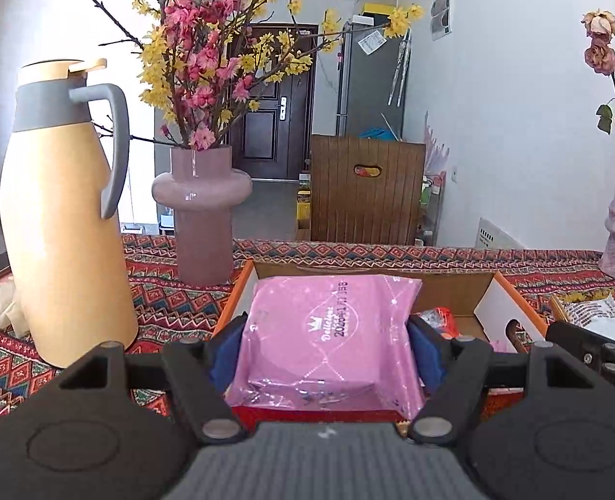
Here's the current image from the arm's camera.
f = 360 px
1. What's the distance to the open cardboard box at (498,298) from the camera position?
Roughly 16.3 inches
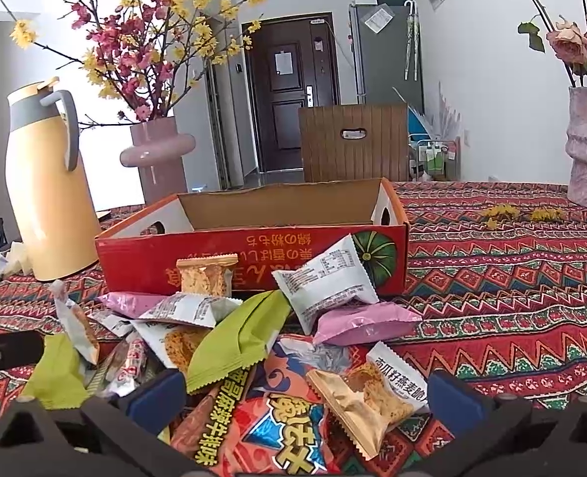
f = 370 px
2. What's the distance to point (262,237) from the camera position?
Roughly 13.2 inches
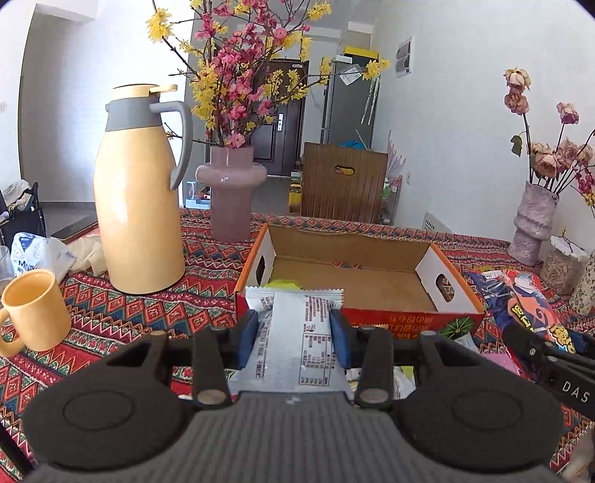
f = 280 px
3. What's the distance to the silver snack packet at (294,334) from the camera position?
Roughly 4.6 inches
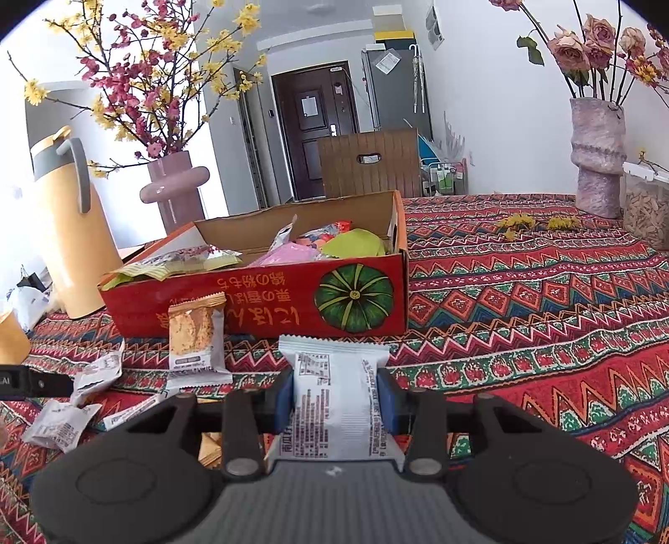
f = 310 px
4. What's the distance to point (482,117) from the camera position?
Roughly 50.5 inches
